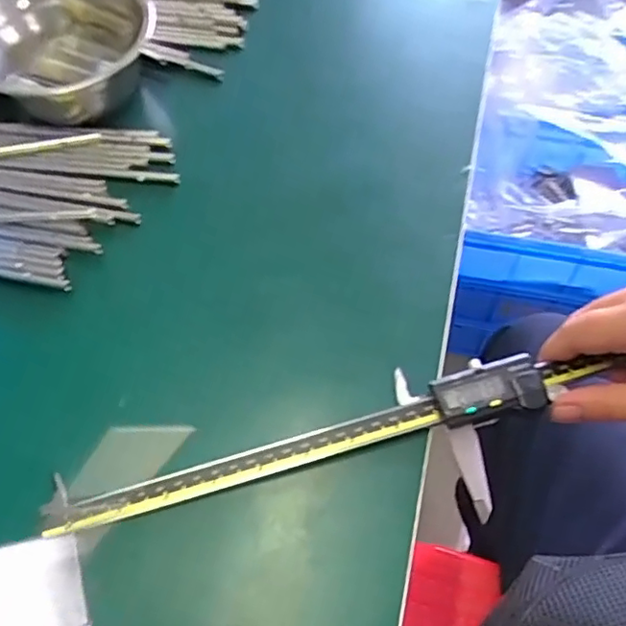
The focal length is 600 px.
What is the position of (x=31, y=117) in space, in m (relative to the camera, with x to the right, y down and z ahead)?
(-0.195, -0.121, 0.465)

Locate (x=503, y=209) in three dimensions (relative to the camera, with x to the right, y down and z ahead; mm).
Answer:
(314, -140, 1064)

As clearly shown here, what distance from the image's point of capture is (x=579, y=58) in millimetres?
1436

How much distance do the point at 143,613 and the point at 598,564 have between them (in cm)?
29.0

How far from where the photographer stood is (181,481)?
30.4cm

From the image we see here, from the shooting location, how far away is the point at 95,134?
1.477 ft

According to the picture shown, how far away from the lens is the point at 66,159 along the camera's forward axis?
0.445 m

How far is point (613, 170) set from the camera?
1050 mm

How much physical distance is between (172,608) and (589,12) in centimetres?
159.0

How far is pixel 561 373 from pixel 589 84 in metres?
1.290

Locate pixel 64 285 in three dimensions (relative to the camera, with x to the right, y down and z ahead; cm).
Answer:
(-15.1, -0.7, 38.2)

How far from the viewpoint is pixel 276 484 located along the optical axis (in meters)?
0.304

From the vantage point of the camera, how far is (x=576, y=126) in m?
1.017

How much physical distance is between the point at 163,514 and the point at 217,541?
0.031 meters

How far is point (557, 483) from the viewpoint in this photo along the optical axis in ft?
1.621

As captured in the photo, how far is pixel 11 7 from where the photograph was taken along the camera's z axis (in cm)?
46.2
